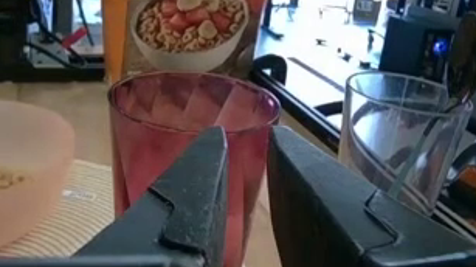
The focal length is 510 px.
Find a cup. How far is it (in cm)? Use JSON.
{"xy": [405, 121], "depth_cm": 32.0}
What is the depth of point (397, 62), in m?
3.82
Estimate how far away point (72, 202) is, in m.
0.42
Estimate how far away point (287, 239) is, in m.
0.09
